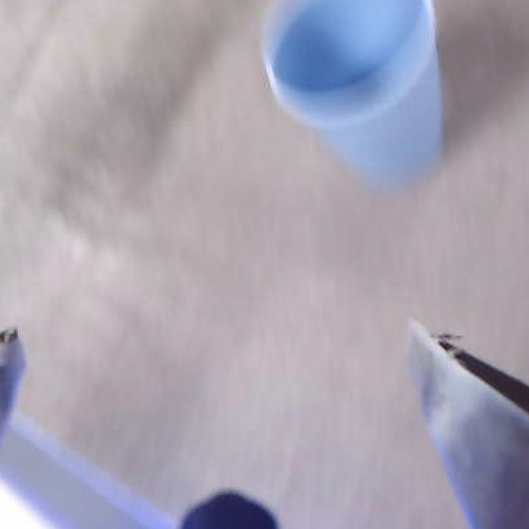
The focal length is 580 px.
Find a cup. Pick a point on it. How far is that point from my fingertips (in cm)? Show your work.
Where the fingertips would meet: pixel (219, 344), depth ≈ 13.4 cm
Cup: pixel (352, 59), depth ≈ 34.2 cm
Forward = object depth − fingertip depth = 34.2 − 13.4 = 20.8 cm
Right of the fingertips ≈ 7.8 cm
Down from the fingertips ≈ -12.7 cm
Total distance = √(forward² + right² + down²) = √(20.8² + 7.8² + (-12.7)²) = 25.6 cm
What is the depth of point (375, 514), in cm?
30.5
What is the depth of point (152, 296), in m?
0.424
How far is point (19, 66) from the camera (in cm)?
61.0
